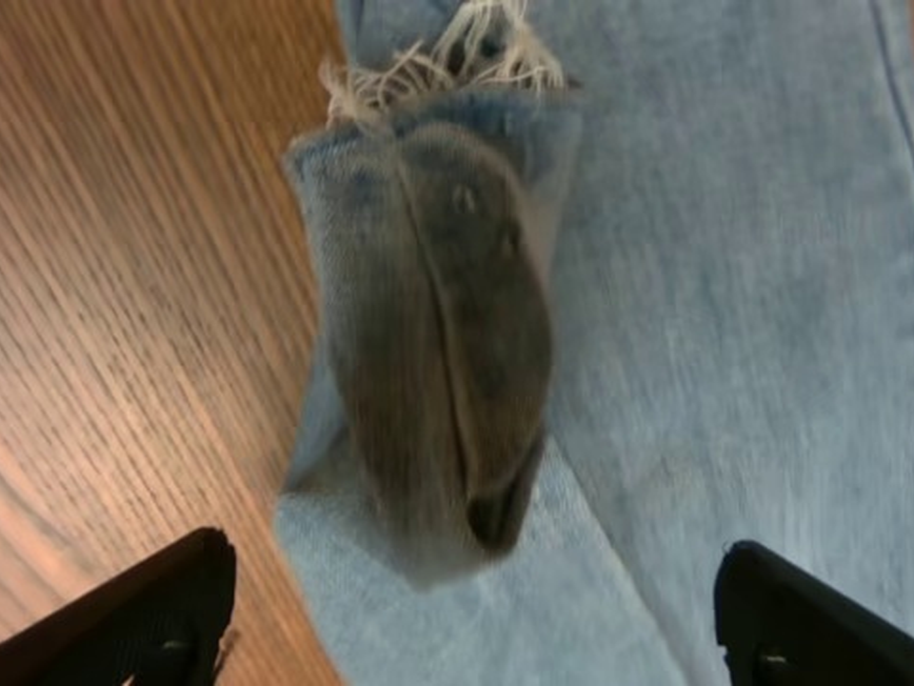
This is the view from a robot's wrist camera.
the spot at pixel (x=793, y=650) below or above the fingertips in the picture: Below.
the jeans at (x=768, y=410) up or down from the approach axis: Down.
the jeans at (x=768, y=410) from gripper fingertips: 5.0 in.
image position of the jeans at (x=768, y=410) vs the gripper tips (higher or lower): Higher.
